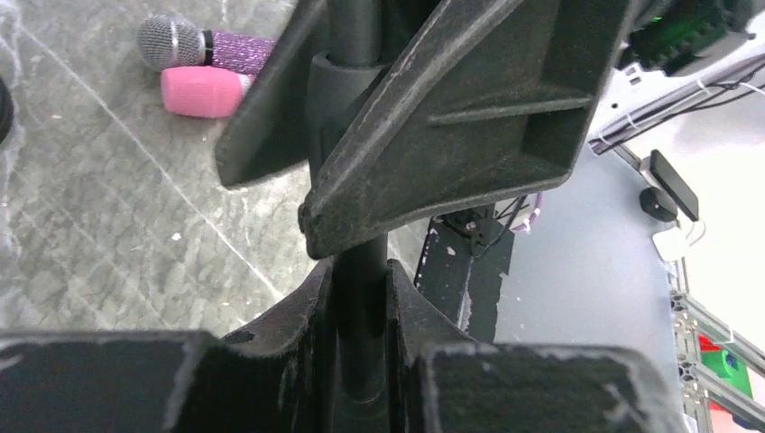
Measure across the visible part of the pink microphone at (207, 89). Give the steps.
True size ~ 4.3 cm
Opposite edges: (207, 67), (207, 117)
Size in pixels = 117 - 67 = 50 px
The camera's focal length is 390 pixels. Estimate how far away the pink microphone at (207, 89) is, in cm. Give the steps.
Distance from the camera = focal length * true size / size in pixels = 390 * 4.3 / 50 = 33.5 cm
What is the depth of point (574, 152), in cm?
11.0
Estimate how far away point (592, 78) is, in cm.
9.9
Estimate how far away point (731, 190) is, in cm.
85.0
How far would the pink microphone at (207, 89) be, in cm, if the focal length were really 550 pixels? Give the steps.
Distance from the camera = focal length * true size / size in pixels = 550 * 4.3 / 50 = 47.3 cm
